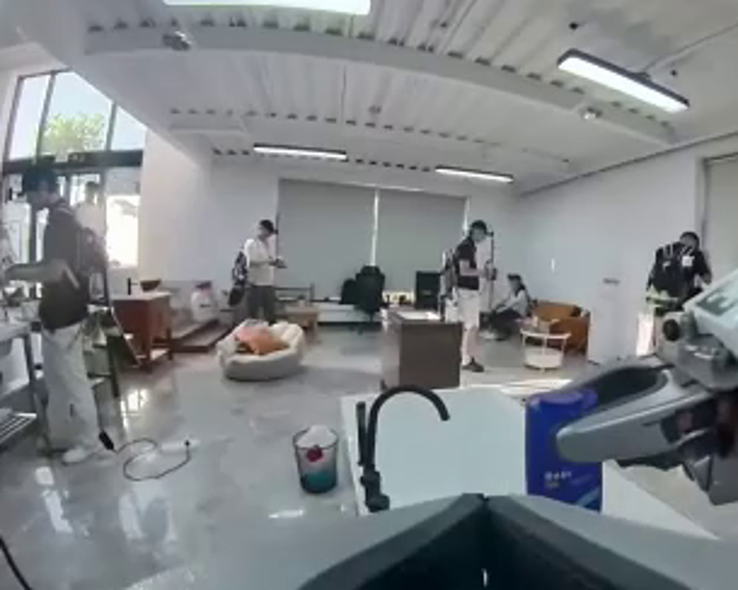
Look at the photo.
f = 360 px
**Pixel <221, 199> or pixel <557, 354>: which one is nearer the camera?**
Pixel <557, 354>

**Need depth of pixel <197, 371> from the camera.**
386cm

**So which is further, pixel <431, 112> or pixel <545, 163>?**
Pixel <545, 163>

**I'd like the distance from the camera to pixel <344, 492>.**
177cm

